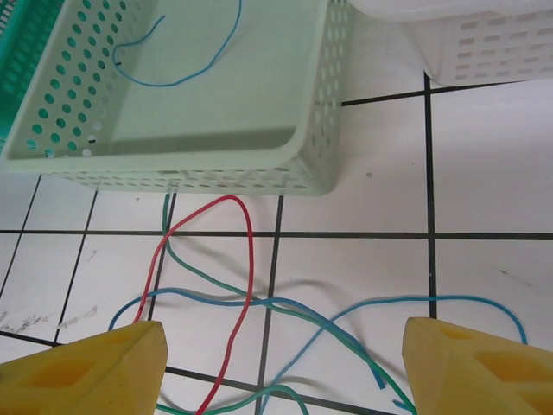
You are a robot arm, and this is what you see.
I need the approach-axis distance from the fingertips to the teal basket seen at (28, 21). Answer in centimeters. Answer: 27.1
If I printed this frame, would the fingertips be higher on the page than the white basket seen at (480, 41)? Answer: no
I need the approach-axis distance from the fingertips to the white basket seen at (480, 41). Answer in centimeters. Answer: 11.3
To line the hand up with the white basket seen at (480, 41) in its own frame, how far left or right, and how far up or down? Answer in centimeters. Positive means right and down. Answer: 9.5, -7.3
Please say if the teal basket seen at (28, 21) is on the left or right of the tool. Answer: left
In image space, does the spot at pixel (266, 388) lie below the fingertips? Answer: yes
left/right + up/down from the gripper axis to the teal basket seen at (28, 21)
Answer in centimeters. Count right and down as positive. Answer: -22.1, -8.9
